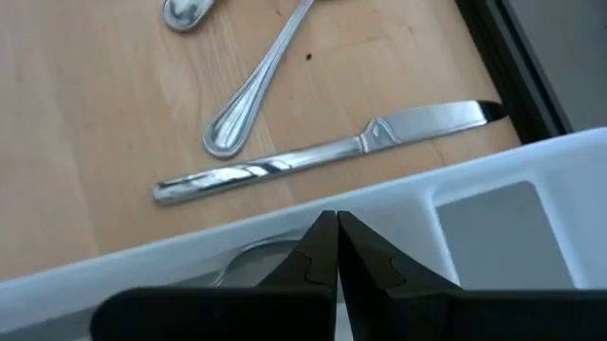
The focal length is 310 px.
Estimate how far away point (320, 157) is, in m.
0.168
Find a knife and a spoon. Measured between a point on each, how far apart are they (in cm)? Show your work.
Knife: pixel (420, 123), depth: about 18.6 cm
Spoon: pixel (184, 15), depth: about 16.9 cm
Offset in the image plane: about 14.8 cm
Depth offset = 18.6 - 16.9 = 1.7 cm
Total distance = sqrt(offset in the image plane^2 + depth offset^2) = sqrt(14.8^2 + 1.7^2) = 14.9 cm
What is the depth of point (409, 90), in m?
0.192
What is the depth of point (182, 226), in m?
0.146
